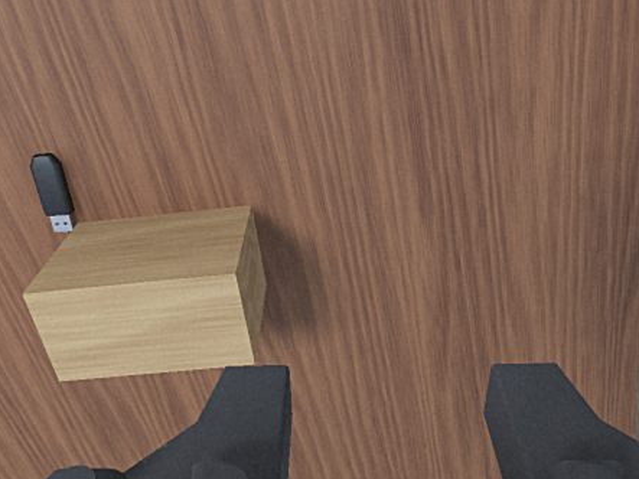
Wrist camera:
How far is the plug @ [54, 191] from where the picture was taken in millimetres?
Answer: approximately 353mm
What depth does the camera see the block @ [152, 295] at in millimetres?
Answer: approximately 305mm
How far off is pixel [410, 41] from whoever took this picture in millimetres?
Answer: approximately 318mm
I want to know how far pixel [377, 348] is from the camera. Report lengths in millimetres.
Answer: approximately 422mm
